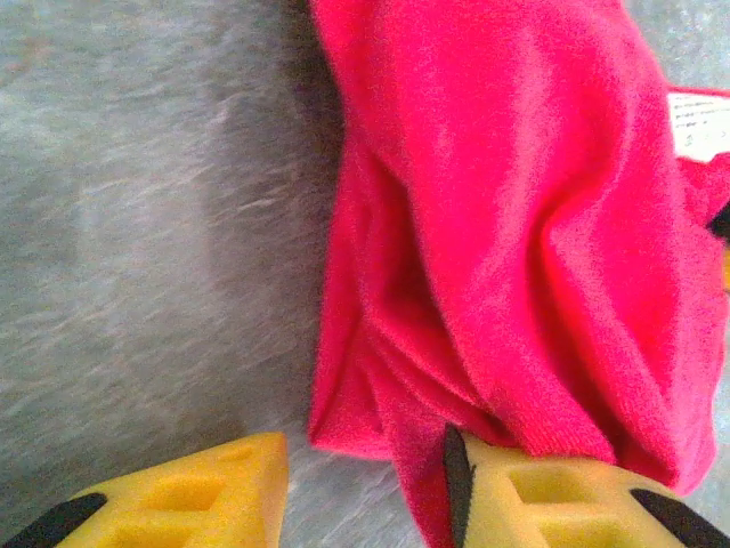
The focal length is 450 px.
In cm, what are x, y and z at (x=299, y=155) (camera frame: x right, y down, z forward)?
(-1.4, -2.7, 10.2)

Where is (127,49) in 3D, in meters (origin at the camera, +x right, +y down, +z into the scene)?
(-0.041, -0.040, 0.078)

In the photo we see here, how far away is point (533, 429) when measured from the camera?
7.4cm

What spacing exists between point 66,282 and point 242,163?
4.0 cm

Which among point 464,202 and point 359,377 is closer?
point 464,202

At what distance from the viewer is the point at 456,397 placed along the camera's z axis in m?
0.085

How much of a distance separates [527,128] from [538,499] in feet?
0.204

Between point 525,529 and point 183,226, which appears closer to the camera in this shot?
point 525,529

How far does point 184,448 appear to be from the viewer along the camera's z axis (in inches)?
3.58

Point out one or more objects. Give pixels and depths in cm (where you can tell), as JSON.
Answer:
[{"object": "t-shirt", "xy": [513, 228], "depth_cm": 7.8}, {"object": "pale tag", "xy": [698, 123]}]

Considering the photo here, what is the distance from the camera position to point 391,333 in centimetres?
8.7

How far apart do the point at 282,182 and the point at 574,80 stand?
6.1cm

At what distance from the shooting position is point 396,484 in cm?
13.2

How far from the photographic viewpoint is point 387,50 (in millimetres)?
78

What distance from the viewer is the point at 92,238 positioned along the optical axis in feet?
0.254

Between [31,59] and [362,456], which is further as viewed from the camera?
[362,456]

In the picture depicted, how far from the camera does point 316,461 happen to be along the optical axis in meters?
0.112
